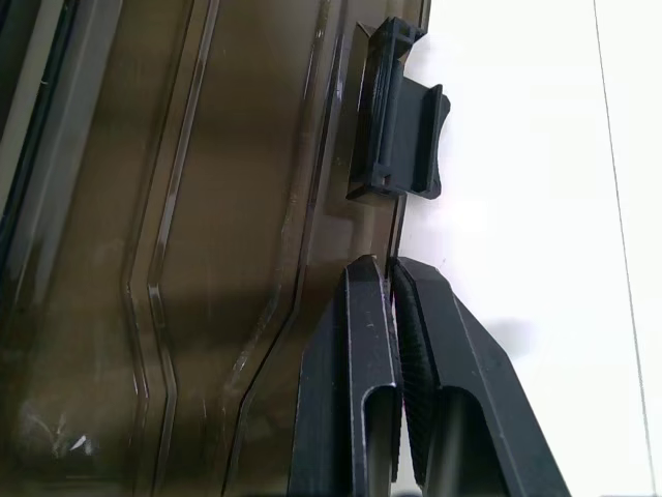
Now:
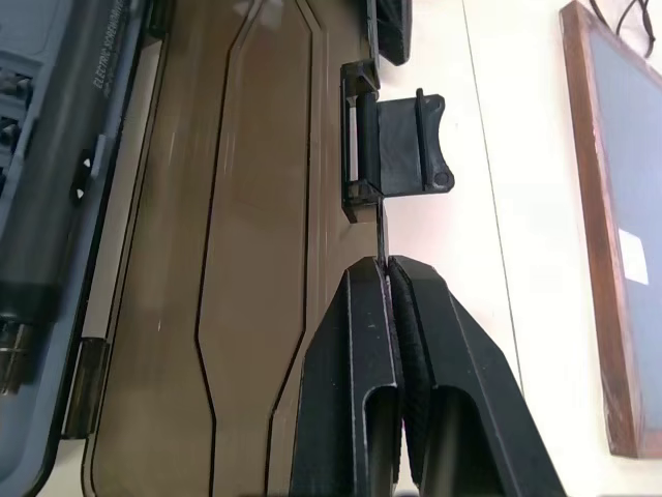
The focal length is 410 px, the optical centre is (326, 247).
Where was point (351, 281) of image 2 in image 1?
on the gripper
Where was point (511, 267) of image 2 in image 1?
[613, 100]
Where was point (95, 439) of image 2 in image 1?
out of view
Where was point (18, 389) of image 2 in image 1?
out of view
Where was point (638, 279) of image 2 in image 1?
out of view
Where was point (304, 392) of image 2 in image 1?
on the gripper
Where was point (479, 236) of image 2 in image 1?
[568, 48]
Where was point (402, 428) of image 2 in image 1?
on the gripper
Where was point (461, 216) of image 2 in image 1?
[542, 14]
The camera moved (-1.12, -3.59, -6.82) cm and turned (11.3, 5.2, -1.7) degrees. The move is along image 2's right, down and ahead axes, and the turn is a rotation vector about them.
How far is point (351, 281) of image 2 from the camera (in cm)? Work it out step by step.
Same point in image 1: it moves with the camera, so can't triangulate
Depth ≈ 8.1 cm
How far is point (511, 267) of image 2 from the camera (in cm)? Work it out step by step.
Same point in image 1: (613, 100)
Lens distortion: small
Without the rotation = (613, 100) rotated by (-11.3, -5.2, 1.7) degrees = (552, 199)
Disparity in y = 199 − 267 = -68 px
Pixels from centre = 199 − 247 = -48 px
Depth = (focal length × move down − pixels from centre × move ahead) / disparity = (410 × (-3.59) − (-48) × (-6.82)) / (-68) = (-1471.9 − 327.36) / (-68) = -1799.26 / (-68) = 26.5 cm
